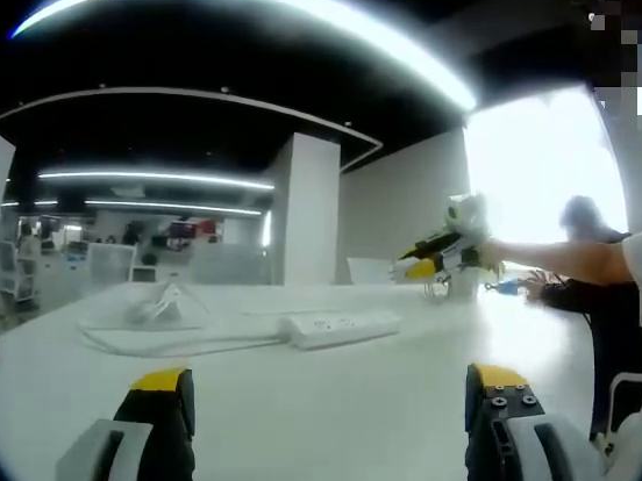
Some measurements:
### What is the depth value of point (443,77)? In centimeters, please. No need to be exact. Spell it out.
one hundred seventy-four centimetres

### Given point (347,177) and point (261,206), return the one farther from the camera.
point (261,206)

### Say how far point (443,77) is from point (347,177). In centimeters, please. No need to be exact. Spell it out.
two hundred thirty-five centimetres

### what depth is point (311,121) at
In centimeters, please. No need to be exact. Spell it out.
two hundred ninety-eight centimetres

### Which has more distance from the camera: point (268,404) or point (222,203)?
point (222,203)

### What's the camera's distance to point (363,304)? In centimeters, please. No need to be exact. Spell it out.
sixty-five centimetres

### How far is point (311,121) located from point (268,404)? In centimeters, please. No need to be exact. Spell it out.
three hundred twenty-nine centimetres

